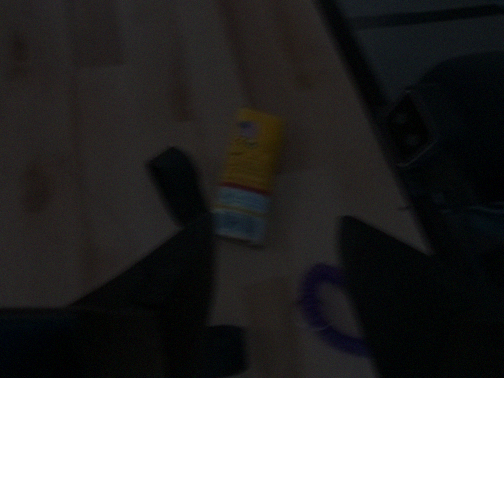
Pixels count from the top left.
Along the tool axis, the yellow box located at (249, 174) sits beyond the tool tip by 5.5 inches.
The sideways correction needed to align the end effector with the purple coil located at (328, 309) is 1.7 inches to the right.
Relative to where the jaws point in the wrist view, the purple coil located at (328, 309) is 4.1 inches down.
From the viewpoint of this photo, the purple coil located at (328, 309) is 9.1 inches away.
